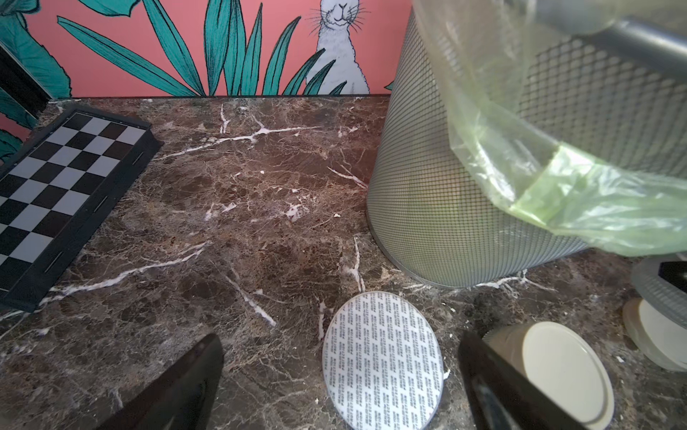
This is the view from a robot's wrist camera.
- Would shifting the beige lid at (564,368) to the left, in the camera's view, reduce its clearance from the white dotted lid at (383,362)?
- yes
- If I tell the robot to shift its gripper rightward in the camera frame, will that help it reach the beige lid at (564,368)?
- yes
